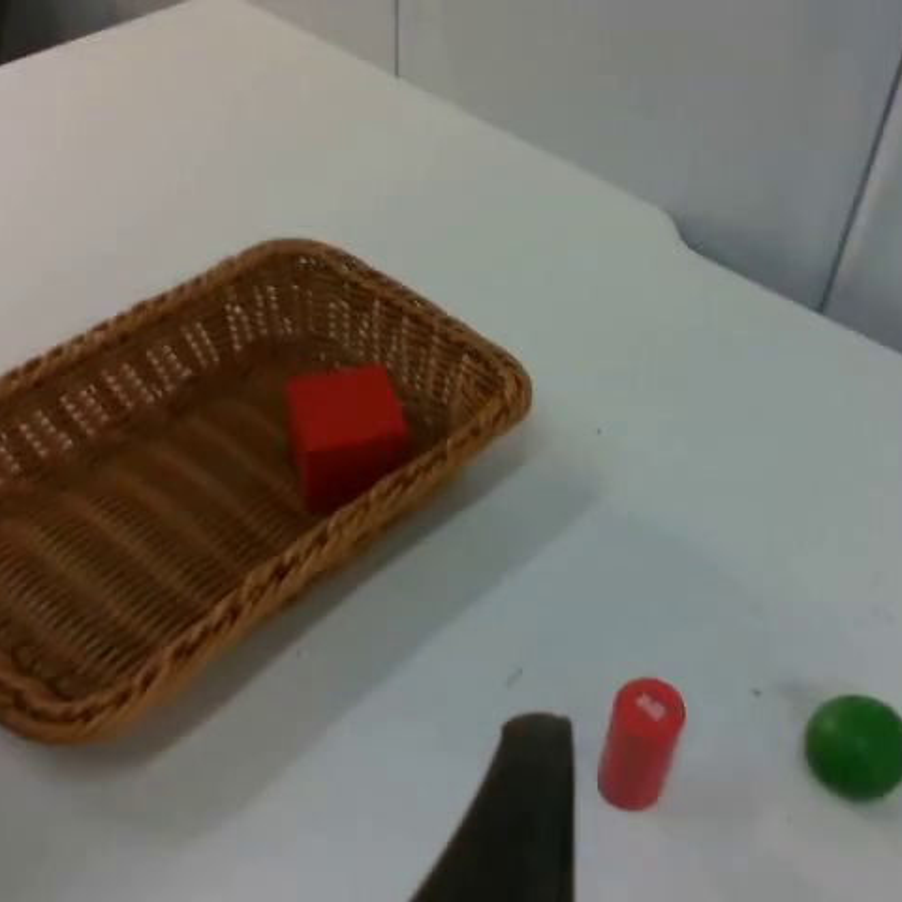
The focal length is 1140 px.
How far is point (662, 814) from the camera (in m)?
0.49
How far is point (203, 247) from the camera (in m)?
0.75
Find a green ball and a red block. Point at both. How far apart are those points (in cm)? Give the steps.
Green ball: pixel (857, 741), depth ~ 48.2 cm
Red block: pixel (352, 440), depth ~ 54.2 cm
Gap across the image ~ 25.6 cm
Depth gap = 54.2 - 48.2 = 6.0 cm
Total distance = sqrt(gap across the image**2 + depth gap**2) = sqrt(25.6**2 + 6.0**2) = 26.3 cm
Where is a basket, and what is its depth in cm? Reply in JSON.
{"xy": [126, 527], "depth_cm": 56.0}
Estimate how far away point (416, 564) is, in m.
0.58
